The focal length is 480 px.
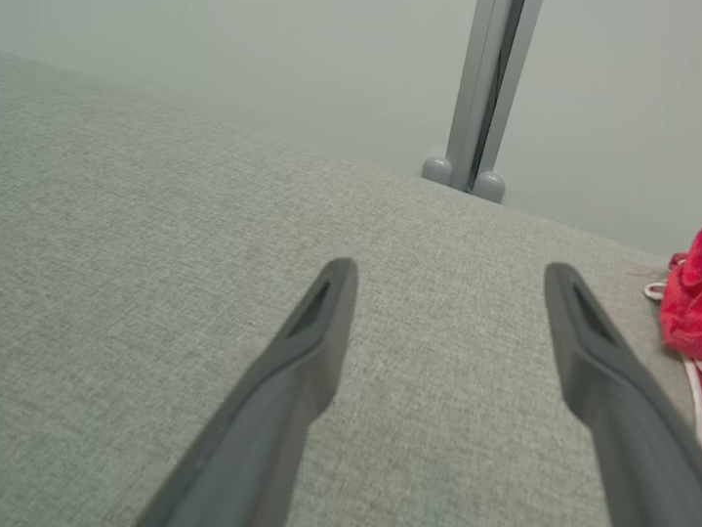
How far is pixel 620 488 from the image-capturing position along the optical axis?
0.203 ft

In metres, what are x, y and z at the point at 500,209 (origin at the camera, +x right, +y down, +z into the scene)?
(0.095, -0.035, 0.295)

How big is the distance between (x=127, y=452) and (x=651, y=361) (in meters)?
0.196

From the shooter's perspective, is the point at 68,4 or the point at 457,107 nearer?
the point at 457,107

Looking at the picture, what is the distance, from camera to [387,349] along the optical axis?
185 millimetres

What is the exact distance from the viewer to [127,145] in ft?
0.982

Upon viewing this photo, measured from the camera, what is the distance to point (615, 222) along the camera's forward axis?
52.1 centimetres

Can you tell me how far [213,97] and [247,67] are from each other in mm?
77

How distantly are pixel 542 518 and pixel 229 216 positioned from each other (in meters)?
0.187

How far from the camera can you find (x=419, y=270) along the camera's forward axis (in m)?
0.225

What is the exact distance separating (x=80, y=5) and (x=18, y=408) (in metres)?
0.721

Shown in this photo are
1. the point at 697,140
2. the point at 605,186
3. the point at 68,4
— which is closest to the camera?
the point at 697,140

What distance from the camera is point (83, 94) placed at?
363mm

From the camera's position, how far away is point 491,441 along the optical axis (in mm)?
156

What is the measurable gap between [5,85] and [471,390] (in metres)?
0.366

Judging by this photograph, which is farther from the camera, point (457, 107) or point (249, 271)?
point (457, 107)

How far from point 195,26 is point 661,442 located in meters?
0.706

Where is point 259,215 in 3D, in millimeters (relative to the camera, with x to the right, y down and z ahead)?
(-44, -24, 250)

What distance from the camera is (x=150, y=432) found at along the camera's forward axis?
0.156 m

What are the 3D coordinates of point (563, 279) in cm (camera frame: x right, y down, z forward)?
(4.3, 0.3, 9.2)

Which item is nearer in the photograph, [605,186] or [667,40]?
[667,40]

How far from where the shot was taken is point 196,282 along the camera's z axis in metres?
0.207

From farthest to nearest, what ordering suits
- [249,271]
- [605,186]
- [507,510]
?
[605,186] → [249,271] → [507,510]
